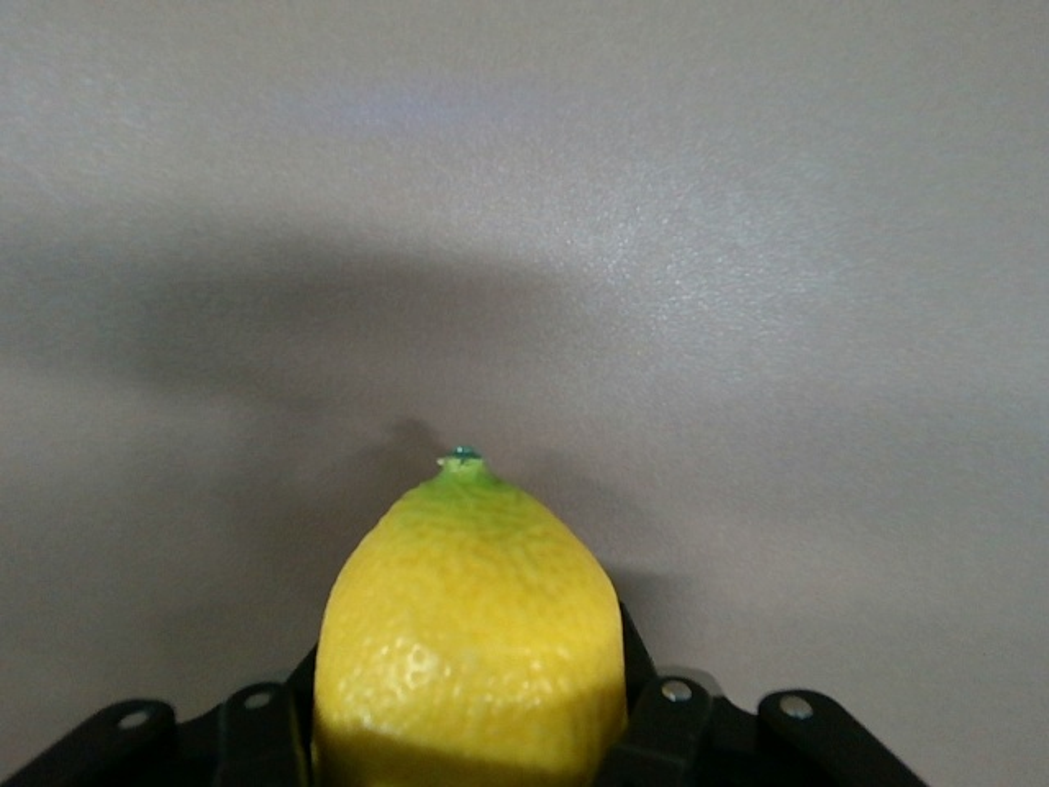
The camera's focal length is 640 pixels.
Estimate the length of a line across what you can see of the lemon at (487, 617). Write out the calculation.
Physical size ≈ 5.6 cm
Opposite edges: (323, 617), (618, 617)
Size in pixels = 618 − 323 = 295 px
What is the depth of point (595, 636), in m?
0.115
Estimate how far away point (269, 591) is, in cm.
14.8
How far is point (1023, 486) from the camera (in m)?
0.150
